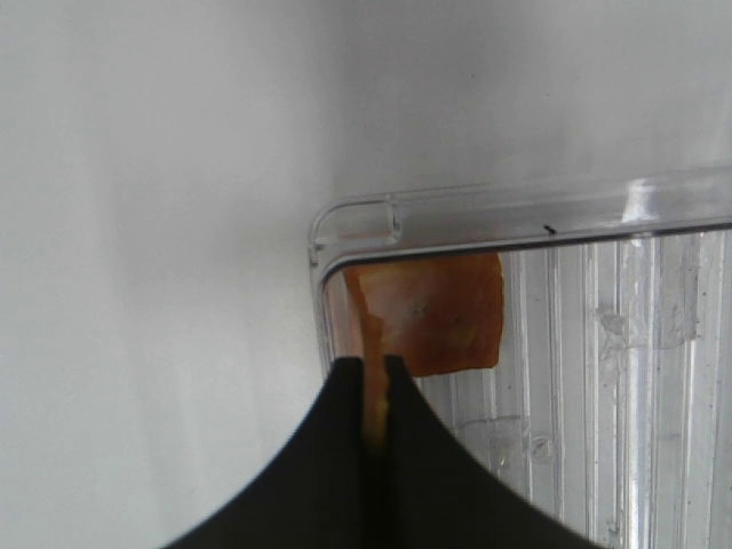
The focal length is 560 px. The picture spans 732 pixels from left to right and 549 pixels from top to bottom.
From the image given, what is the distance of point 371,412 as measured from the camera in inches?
3.93

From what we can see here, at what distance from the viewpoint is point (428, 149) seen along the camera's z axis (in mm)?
173

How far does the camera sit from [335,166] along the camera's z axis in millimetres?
173

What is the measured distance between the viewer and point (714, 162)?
0.178 metres

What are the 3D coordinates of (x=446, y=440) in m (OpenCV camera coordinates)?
(0.012, 0.029, 0.085)

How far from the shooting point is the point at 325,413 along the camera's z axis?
9.2 centimetres

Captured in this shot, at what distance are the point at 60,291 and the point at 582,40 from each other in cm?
17.6

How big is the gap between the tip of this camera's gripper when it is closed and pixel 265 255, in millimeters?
71

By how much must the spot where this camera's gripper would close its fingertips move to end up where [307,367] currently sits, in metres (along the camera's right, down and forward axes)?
(-0.019, 0.007, 0.065)

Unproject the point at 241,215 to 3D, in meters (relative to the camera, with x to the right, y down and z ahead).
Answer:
(-0.038, -0.010, 0.174)

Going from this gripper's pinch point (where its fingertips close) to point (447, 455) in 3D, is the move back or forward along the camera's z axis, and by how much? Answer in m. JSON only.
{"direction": "back", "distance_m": 0.041}

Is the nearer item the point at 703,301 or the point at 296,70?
the point at 296,70

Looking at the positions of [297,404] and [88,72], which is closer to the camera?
[88,72]

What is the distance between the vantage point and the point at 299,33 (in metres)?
0.164

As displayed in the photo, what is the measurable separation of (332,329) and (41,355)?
0.302 ft

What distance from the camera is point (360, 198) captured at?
0.574 feet

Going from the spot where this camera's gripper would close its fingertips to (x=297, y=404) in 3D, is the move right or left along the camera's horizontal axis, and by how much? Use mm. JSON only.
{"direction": "left", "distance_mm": 22}

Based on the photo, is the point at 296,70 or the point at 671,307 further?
the point at 671,307

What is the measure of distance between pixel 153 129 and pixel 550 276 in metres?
0.131

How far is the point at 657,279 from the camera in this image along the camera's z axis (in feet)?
0.606

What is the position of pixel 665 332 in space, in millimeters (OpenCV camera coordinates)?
(100, 27, 189)

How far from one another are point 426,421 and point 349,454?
15mm

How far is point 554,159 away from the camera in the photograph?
175 millimetres

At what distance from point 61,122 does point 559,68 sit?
0.485 feet

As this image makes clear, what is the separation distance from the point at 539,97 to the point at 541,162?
0.064 ft
